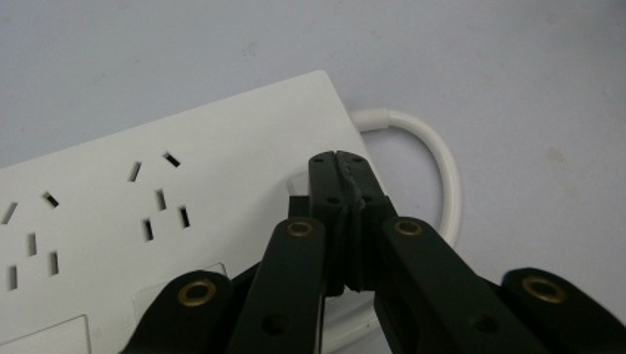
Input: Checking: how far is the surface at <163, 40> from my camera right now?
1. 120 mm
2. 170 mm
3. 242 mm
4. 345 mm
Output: 2
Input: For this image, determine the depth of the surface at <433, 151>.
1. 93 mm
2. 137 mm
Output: 2
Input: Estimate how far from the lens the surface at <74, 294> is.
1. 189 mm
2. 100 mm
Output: 2
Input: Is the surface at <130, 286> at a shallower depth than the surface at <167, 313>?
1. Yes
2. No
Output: 2
